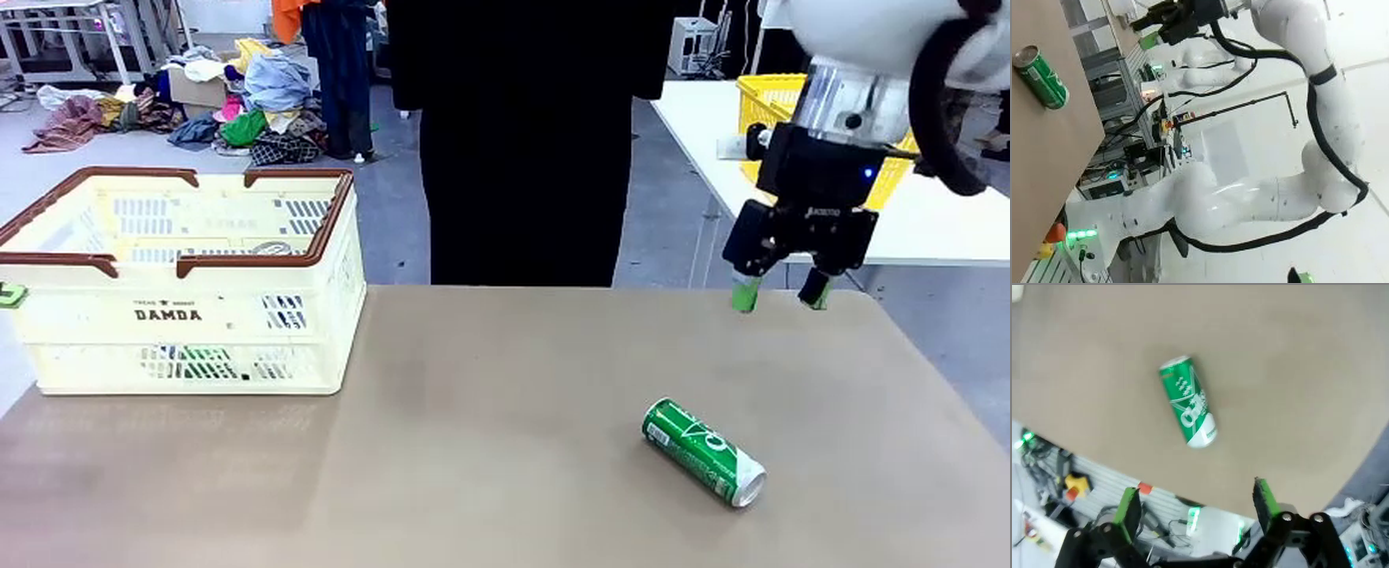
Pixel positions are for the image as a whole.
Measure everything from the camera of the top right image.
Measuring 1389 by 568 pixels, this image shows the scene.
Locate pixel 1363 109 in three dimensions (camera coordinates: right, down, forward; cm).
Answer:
(181.1, -37.9, 460.2)

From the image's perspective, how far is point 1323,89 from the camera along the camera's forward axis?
82.1 centimetres

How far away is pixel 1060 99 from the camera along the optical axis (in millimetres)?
784

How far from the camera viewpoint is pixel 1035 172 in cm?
68.4

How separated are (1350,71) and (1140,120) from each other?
277.3 cm

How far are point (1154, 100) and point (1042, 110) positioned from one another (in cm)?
190.2

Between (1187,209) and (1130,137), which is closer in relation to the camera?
(1187,209)

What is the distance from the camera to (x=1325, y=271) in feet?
11.67

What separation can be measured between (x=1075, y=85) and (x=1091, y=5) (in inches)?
143.65

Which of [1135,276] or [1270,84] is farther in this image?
[1270,84]

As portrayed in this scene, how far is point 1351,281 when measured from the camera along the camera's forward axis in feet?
10.91

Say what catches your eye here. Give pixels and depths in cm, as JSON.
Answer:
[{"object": "green can", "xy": [1041, 78], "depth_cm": 72.9}]

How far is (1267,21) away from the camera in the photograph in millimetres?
794

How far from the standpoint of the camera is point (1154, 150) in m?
2.87

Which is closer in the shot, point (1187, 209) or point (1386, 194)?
point (1187, 209)

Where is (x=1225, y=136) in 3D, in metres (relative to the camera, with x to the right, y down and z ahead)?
(0.196, -0.044, 3.349)

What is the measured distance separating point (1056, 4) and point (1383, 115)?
14.196ft

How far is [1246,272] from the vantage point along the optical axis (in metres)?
3.89
